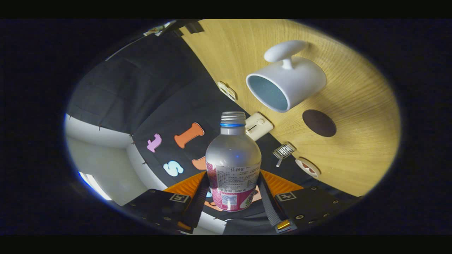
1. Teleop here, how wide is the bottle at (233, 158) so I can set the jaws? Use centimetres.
It's about 5.7 centimetres across.
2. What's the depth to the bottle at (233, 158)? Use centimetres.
I'd say 10.3 centimetres.
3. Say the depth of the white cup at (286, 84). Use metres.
Looks like 0.083 metres.
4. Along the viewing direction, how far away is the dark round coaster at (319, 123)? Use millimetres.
Maybe 191 millimetres.
